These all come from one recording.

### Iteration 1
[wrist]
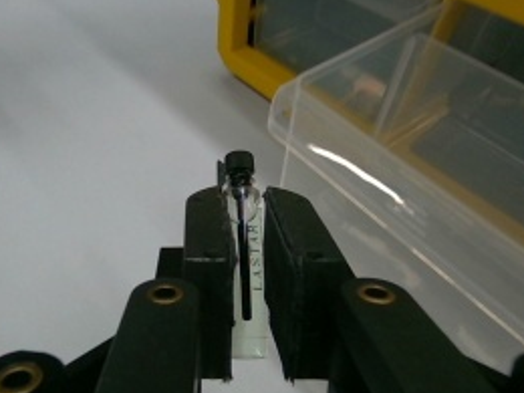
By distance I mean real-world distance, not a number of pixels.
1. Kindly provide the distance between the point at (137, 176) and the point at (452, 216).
18 centimetres
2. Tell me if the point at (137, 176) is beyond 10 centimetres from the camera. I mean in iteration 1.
Yes
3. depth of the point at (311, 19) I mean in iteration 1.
26 centimetres

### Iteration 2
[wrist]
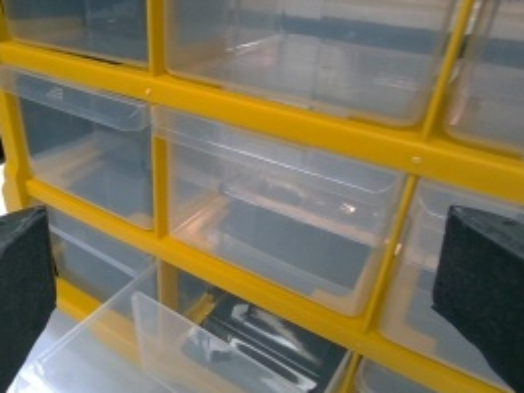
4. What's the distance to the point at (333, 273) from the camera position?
21 centimetres
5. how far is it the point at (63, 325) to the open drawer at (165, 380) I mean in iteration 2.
12 centimetres
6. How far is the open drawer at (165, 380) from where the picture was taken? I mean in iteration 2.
27 centimetres
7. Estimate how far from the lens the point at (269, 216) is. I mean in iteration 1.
10 centimetres
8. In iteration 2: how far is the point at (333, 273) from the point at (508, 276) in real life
13 centimetres
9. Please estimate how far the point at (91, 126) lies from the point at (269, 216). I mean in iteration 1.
22 centimetres
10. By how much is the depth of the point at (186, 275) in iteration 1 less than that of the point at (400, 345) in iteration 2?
13 centimetres
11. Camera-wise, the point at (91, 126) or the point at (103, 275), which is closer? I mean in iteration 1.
The point at (103, 275)
